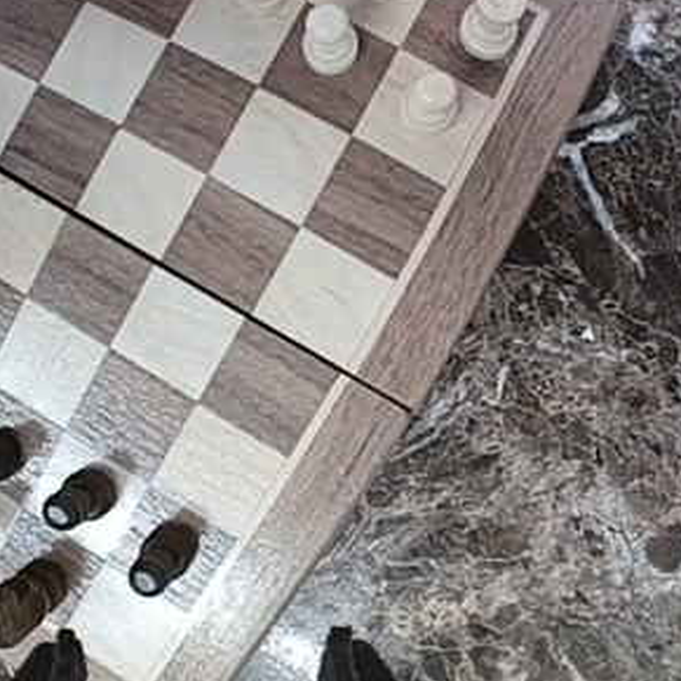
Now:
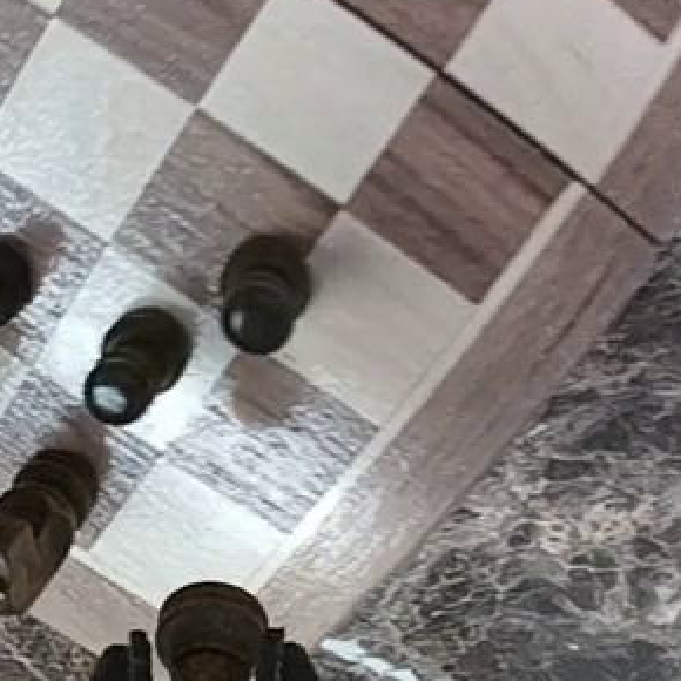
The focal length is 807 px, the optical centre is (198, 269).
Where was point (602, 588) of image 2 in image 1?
[450, 664]
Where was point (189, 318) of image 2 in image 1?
[114, 474]
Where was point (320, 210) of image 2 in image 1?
[184, 405]
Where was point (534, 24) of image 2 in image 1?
[305, 280]
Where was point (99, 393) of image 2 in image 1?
[50, 511]
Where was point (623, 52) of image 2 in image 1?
[367, 289]
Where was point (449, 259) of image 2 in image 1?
[267, 430]
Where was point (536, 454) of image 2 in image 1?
[375, 562]
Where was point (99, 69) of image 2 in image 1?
[54, 327]
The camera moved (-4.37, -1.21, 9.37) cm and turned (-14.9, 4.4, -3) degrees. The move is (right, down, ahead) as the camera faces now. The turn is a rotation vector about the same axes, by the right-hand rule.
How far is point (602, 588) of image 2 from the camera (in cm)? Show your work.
Same point in image 1: (450, 664)
Lens distortion: too large to triangulate
Estimated depth: about 17.7 cm
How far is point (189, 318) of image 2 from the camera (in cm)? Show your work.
Same point in image 1: (114, 474)
Lens distortion: small
Corrected for the turn = (114, 474) rotated by (14.9, -4.4, 3) degrees = (49, 255)
Disparity in x = 49 - 189 = -140 px
Pixels from centre = 49 - 198 = -149 px
Depth = (focal length * move right - pixels from centre * move ahead) / disparity = (807 * (-4.37) - (-149) * 9.37) / (-140) = (-3526.59 - (-1396.13)) / (-140) = -2130.46 / (-140) = 15.2 cm
